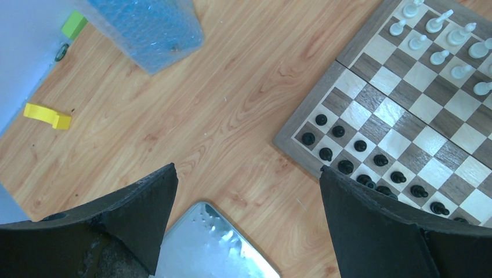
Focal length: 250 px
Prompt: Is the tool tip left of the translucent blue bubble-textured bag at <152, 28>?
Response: no

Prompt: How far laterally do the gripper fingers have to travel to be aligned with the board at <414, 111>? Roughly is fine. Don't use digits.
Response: twenty-one centimetres to the right

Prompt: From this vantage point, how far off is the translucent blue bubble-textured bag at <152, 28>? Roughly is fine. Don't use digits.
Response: thirty-two centimetres

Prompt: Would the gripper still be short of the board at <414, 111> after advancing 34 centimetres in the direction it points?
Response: no

